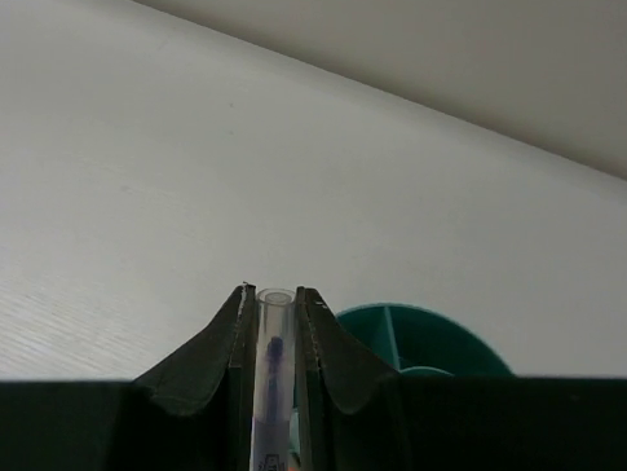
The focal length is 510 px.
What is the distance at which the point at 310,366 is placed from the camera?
0.286ft

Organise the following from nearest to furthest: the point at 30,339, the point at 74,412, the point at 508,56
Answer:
the point at 74,412 < the point at 30,339 < the point at 508,56

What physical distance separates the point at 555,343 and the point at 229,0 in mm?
421

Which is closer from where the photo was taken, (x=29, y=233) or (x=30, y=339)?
(x=30, y=339)

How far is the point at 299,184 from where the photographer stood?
0.438 metres

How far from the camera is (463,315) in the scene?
0.406m

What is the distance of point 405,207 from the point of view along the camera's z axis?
1.472 feet

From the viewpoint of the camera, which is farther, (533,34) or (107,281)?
(533,34)

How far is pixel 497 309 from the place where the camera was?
1.361ft

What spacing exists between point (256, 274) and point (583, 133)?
34.8 centimetres

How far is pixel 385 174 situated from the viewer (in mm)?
463

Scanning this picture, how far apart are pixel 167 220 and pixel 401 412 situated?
1.240 feet

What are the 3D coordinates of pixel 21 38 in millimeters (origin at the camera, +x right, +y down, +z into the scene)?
(-277, -187, 457)

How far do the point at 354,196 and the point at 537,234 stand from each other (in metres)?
0.166

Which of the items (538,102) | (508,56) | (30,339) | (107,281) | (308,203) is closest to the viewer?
(30,339)

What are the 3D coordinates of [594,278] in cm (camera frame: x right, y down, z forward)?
(23.9, 3.7, 45.3)

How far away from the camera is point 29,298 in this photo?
0.337 metres

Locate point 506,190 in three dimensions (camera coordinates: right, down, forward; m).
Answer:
(0.177, -0.041, 0.484)

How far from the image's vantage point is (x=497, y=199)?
0.475 m

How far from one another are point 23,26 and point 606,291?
58.3 centimetres

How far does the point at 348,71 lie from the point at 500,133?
165 mm

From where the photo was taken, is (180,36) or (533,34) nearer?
(533,34)

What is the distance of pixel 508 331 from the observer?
407 millimetres
